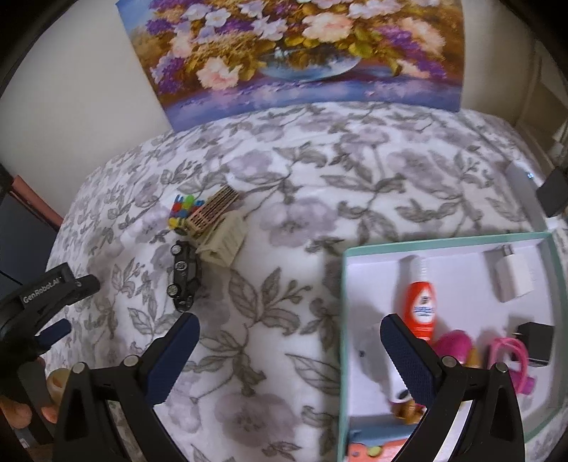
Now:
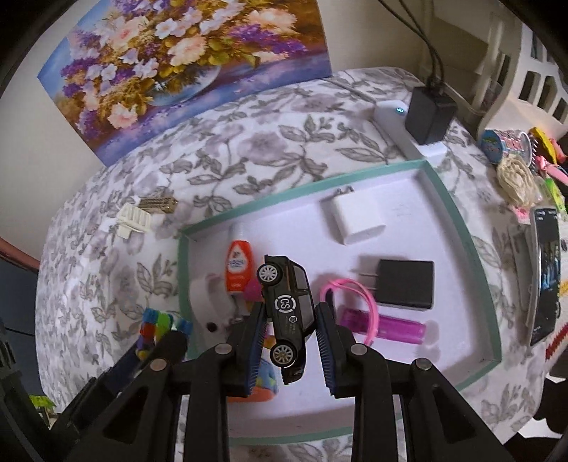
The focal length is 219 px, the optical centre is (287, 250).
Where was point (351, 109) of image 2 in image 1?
[487, 156]
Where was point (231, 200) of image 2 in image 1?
[395, 223]
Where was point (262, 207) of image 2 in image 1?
[444, 246]
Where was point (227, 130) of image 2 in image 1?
[367, 133]
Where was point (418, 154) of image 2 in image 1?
[543, 224]
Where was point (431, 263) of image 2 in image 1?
[553, 328]
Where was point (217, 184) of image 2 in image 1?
[373, 197]
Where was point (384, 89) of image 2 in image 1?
[503, 143]
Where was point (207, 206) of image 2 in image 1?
[361, 221]
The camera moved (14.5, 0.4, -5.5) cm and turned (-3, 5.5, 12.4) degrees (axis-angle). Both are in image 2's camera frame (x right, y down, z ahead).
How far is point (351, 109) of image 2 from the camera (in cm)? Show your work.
In image 1: (487, 156)
Lens distortion: too large to triangulate
Depth by eye ≈ 27.1 cm
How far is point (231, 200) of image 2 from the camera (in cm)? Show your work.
In image 1: (395, 223)
Lens distortion: too large to triangulate
Depth by eye ≈ 25.7 cm
